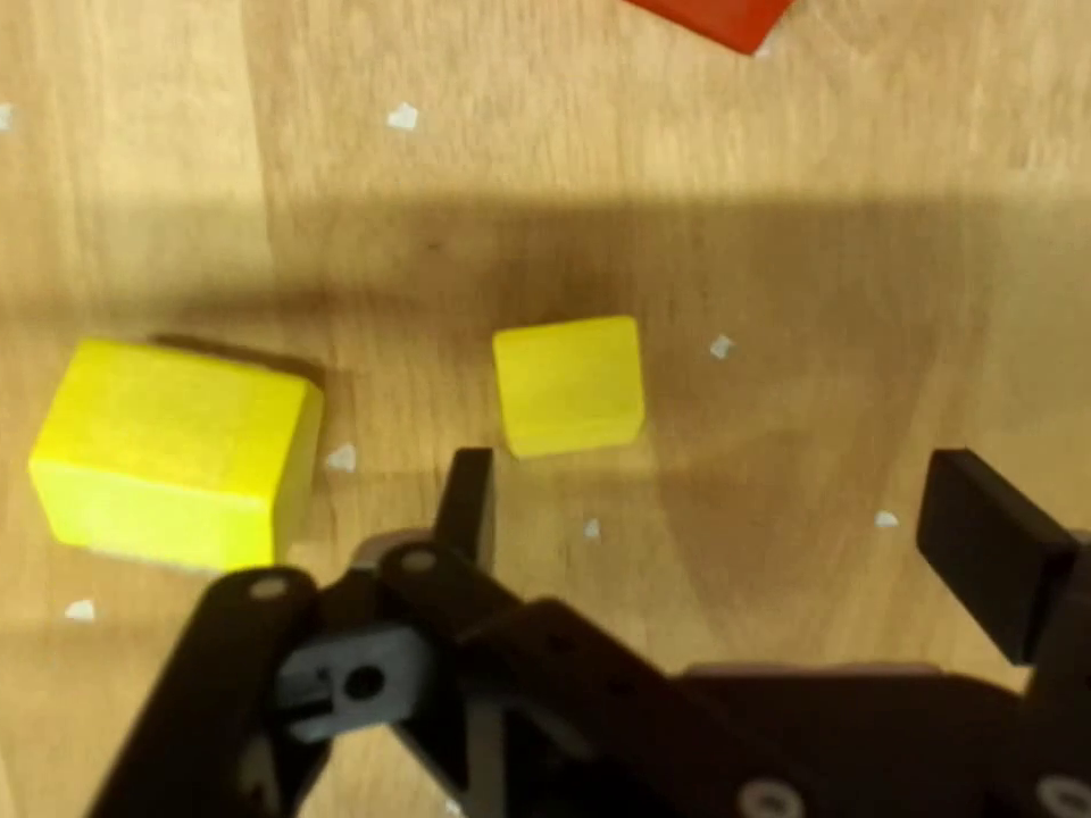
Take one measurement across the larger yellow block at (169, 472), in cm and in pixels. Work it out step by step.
Real size ≈ 4.1 cm
Endpoints: (152, 561), (194, 351)
Size in the image = √((194 - 152)² + (561 - 351)²) = 214 px
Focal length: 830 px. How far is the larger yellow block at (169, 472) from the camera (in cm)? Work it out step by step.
Distance = focal length · real size / size in the image = 830 · 4.1 / 214 = 15.9 cm
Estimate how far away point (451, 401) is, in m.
0.184
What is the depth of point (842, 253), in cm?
17.9
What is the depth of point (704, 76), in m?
0.168
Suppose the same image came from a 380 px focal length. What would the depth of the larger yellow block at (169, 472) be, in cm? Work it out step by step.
Distance = focal length · real size / size in the image = 380 · 4.1 / 214 = 7.3 cm
